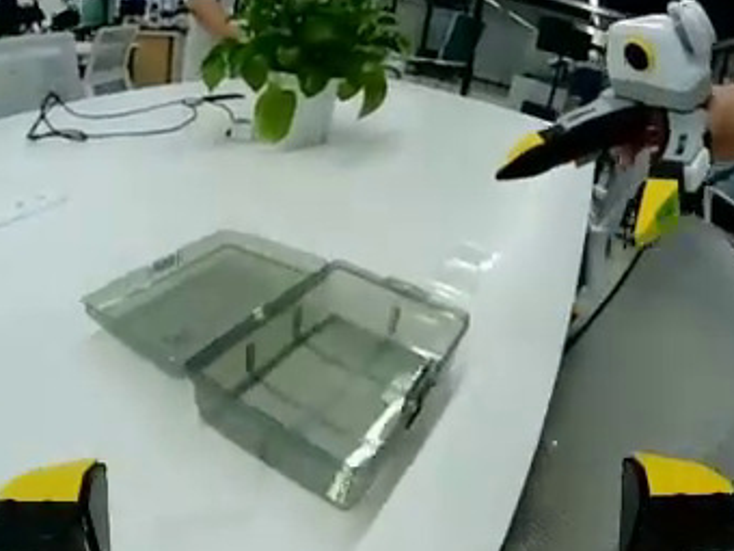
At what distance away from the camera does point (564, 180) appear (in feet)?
2.947

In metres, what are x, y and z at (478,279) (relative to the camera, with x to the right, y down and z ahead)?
(0.116, 0.005, 0.466)

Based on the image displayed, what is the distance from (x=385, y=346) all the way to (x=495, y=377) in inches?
3.52

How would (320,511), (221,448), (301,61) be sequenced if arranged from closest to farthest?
(320,511) < (221,448) < (301,61)

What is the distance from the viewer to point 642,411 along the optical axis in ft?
0.840

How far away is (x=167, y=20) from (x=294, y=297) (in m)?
5.698

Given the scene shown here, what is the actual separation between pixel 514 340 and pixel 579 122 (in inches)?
7.71

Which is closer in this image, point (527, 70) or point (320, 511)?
point (320, 511)

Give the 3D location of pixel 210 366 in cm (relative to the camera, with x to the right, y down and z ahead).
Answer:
(-9.3, 5.4, 25.6)

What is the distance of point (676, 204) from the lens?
0.272 meters

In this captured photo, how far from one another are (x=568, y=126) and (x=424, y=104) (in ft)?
3.821

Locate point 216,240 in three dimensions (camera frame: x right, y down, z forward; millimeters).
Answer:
(-134, -31, 392)

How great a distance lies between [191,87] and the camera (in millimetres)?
1180

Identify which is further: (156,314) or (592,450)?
(156,314)

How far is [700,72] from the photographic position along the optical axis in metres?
0.245

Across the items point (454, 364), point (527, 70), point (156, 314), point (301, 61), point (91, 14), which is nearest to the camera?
point (156, 314)

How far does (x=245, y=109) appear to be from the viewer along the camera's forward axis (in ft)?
3.206

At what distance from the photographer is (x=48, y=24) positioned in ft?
8.804

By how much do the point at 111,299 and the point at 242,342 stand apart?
0.367 feet

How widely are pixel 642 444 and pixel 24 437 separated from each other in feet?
1.250

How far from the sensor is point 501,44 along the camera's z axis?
16.044 ft

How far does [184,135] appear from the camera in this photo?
75.4 centimetres

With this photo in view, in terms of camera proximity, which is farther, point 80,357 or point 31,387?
point 80,357
